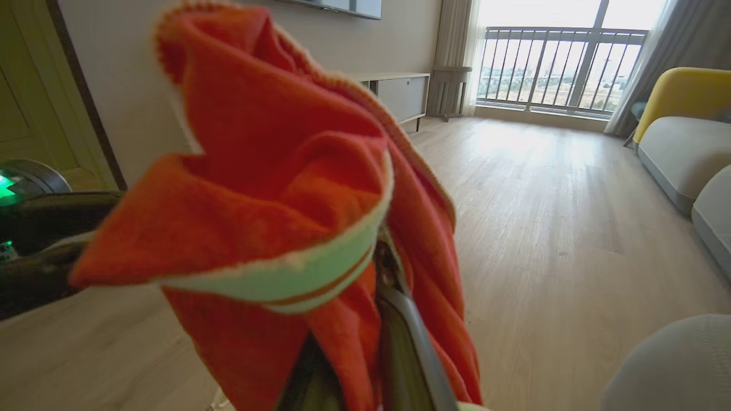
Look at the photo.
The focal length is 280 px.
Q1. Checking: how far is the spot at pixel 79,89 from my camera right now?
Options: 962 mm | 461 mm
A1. 962 mm

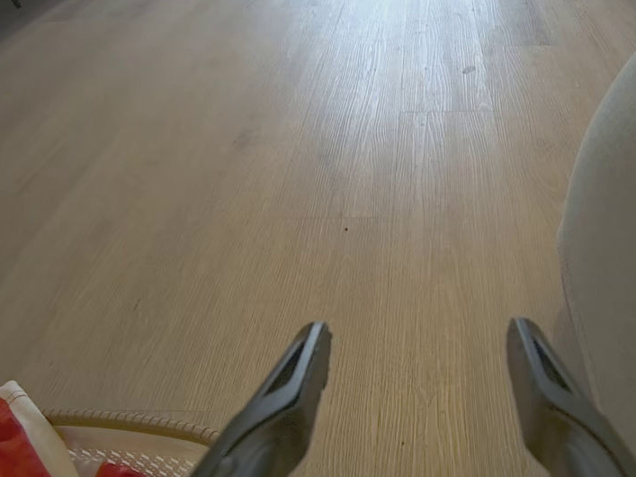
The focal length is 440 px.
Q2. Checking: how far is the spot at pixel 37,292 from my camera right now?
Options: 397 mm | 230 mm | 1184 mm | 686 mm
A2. 686 mm

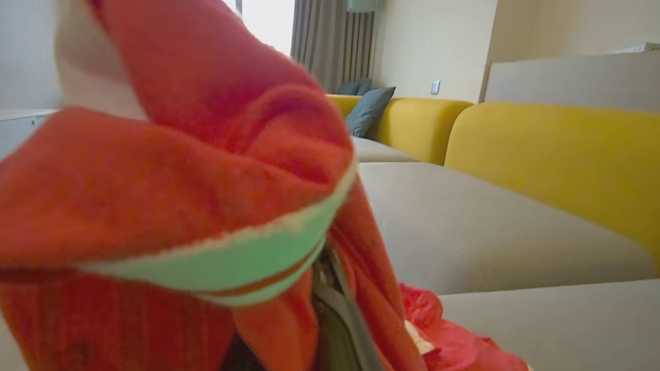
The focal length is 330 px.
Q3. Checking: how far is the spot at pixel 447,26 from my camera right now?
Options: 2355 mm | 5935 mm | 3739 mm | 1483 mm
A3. 2355 mm

